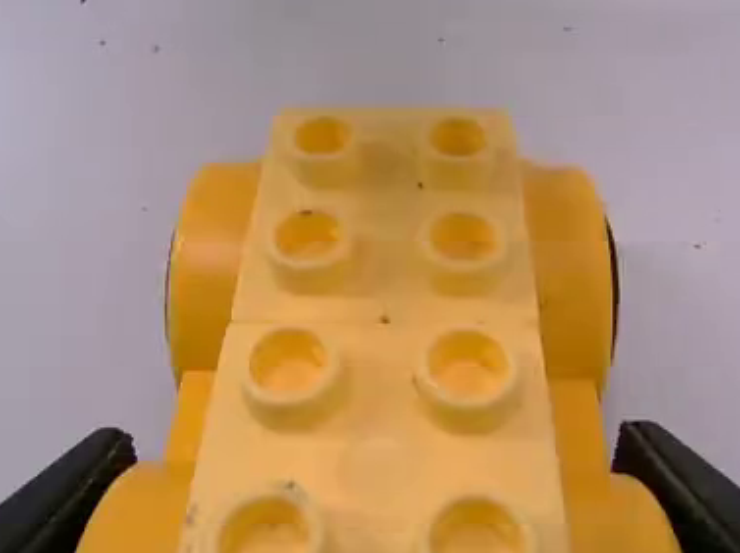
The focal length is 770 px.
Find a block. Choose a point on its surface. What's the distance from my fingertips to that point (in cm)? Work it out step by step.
Where the fingertips would meet: at (382, 469), depth: about 9.5 cm
Block: at (377, 502), depth: about 6.3 cm
Ahead = object depth - fingertip depth = 6.3 - 9.5 = -3.2 cm
Right of the fingertips: about -0.1 cm
Down from the fingertips: about -0.9 cm
Total distance = sqrt(ahead^2 + right^2 + down^2) = sqrt((-3.2)^2 + (-0.1)^2 + (-0.9)^2) = 3.3 cm
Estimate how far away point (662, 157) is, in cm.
15.4
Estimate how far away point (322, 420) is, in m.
0.069
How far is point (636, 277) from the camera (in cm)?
13.2
